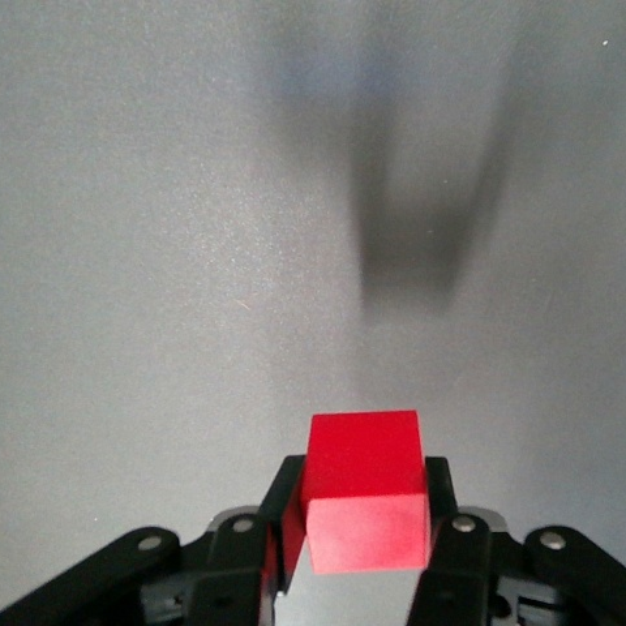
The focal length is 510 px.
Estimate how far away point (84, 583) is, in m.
0.096
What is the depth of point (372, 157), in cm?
17.9
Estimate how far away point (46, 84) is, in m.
0.157
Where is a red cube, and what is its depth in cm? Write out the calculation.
Location: (363, 492)
Edge pixels: (360, 414), (368, 569)
Size in the image = sqrt((368 - 360)^2 + (569 - 414)^2) = 155 px
Actual size: about 4.5 cm
Depth = focal length * actual size / size in the image = 510 * 4.5 / 155 = 14.8 cm
